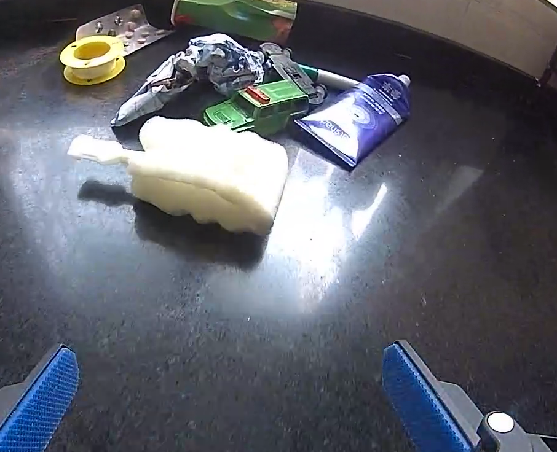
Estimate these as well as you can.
further back: the point at (35, 62) or the point at (261, 32): The point at (261, 32).
further back: the point at (274, 307) or the point at (549, 193): The point at (549, 193).
further back: the point at (521, 183) or the point at (69, 120): The point at (521, 183).
sensor-to-point at (126, 93) distance: 26.8 centimetres.
the point at (549, 193) to the point at (274, 307) straight line: 33.6 centimetres.
Euclidean the point at (521, 183)–the point at (261, 32): 30.5 centimetres.
